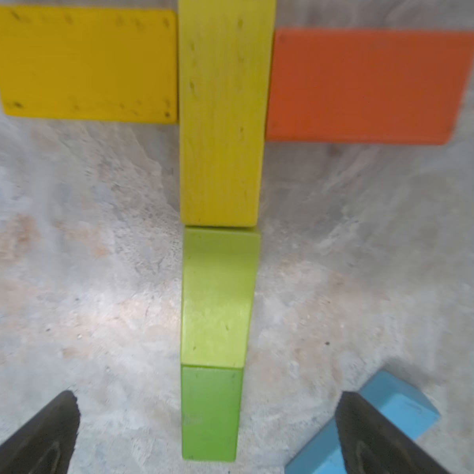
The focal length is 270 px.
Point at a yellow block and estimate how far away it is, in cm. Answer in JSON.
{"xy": [83, 63], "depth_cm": 8.6}
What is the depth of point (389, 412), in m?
0.129
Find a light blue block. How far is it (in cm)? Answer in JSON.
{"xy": [399, 400], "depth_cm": 12.6}
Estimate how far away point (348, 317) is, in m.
0.129
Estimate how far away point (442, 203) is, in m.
0.109
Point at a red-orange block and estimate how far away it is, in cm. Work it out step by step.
Location: (365, 86)
Endpoints: (270, 84), (465, 88)
Span in pixels = √((465 - 270)² + (88 - 84)²) = 195 px
Real span ≈ 6.1 cm
Depth = focal length × real span / span in pixels = 270 × 6.1 / 195 = 8.4 cm
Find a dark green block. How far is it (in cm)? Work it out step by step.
Location: (212, 387)
Endpoints: (181, 412), (239, 415)
Span in pixels = √((239 - 181)² + (415 - 412)²) = 58 px
Real span ≈ 2.9 cm
Depth = focal length × real span / span in pixels = 270 × 2.9 / 58 = 13.5 cm
